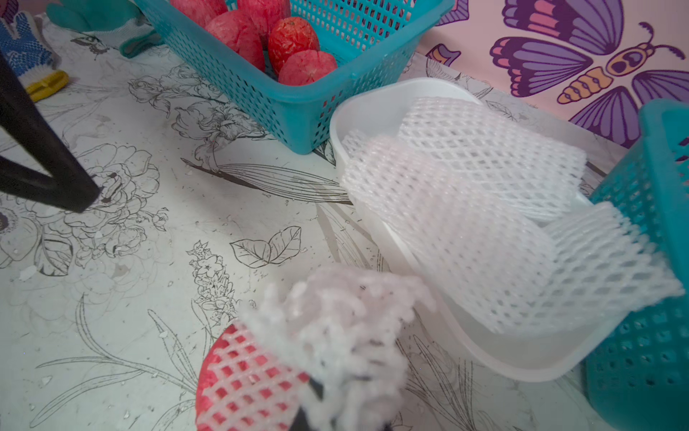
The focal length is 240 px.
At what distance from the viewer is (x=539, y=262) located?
5.95 inches

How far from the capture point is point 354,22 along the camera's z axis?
1.164 feet

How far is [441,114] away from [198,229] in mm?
234

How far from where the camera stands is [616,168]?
0.746 ft

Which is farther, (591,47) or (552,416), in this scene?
(591,47)

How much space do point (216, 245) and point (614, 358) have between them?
0.317 m

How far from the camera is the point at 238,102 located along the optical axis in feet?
0.948

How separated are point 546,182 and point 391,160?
0.119 m

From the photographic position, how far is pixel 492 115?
0.193 meters

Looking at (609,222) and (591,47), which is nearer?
(609,222)

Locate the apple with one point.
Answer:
(239,376)

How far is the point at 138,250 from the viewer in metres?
0.216

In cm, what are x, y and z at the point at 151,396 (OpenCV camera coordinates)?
(-13.1, 12.1, 16.9)

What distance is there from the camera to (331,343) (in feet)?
0.263

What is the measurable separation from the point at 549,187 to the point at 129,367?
0.329 metres

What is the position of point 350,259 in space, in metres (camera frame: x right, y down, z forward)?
(0.012, 0.042, 0.228)

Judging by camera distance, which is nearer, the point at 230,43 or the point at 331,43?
the point at 230,43

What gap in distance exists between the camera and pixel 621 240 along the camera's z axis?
0.453ft
